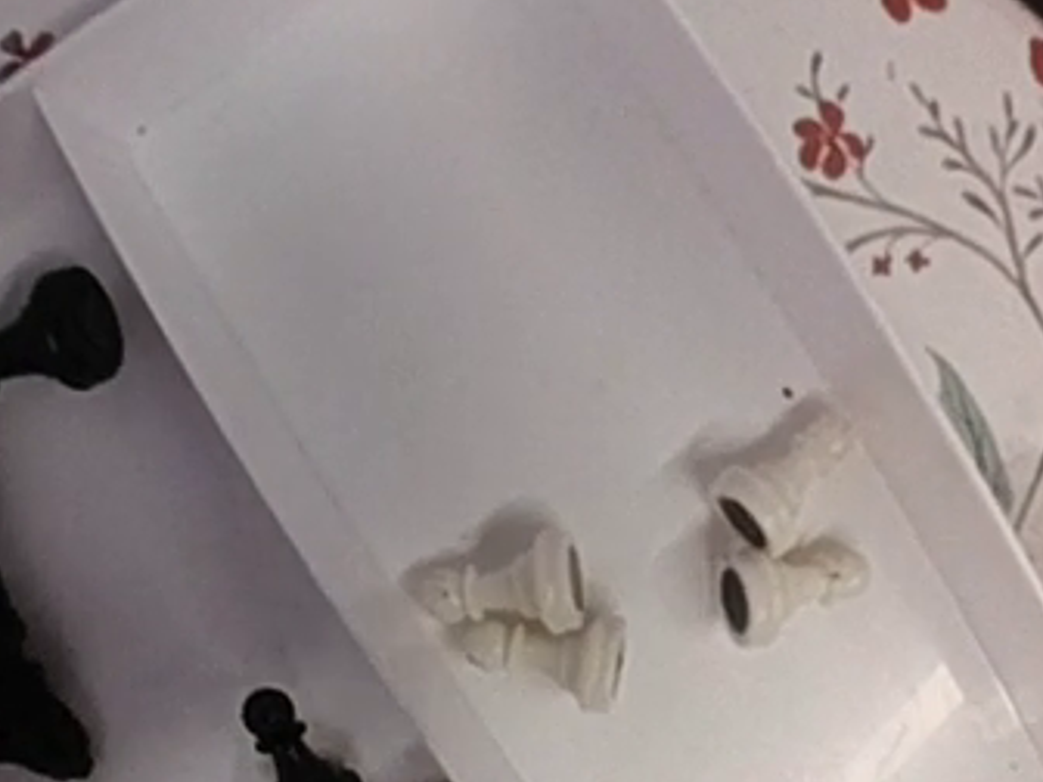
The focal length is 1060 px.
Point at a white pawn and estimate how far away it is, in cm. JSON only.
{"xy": [535, 588], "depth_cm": 15.8}
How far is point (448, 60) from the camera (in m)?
0.17
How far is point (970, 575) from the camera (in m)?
0.15
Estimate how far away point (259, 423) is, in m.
0.16
